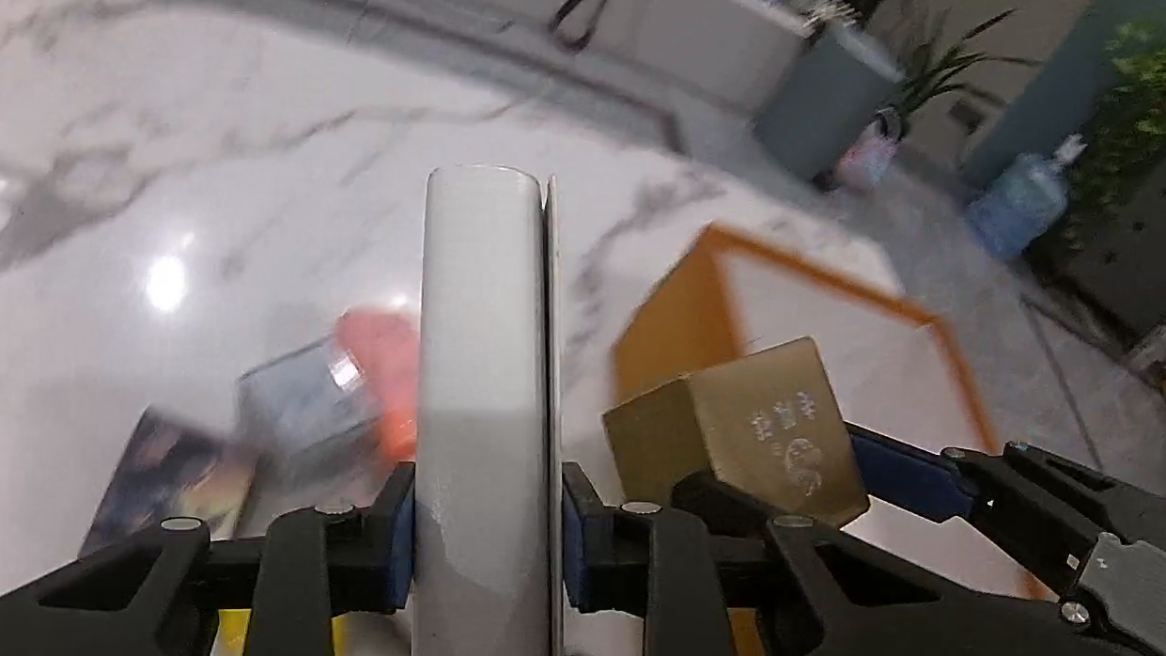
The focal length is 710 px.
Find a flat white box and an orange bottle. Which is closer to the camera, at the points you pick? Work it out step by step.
Flat white box: at (487, 372), depth ≈ 13.4 cm
Orange bottle: at (383, 363), depth ≈ 31.3 cm
Comparison: 13.4 < 31.3
Answer: flat white box
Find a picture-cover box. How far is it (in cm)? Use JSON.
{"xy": [177, 480], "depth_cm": 25.8}
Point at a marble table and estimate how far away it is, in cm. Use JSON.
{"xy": [50, 212], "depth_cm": 33.3}
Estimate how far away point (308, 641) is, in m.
0.07
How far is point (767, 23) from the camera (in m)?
1.54
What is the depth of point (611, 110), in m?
1.48
